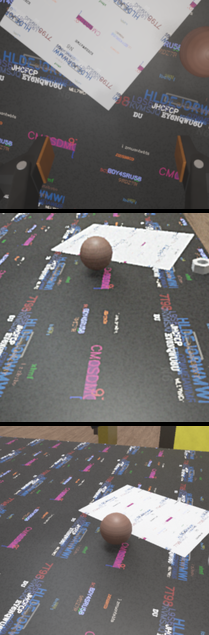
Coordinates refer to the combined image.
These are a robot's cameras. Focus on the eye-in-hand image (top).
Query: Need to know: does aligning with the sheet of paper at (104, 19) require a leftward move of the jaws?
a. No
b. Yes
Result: b
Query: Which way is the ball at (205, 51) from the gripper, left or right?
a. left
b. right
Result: b
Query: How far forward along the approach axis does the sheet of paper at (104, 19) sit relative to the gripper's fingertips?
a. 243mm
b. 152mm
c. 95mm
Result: a
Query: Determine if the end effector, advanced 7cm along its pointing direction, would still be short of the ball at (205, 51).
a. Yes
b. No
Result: a
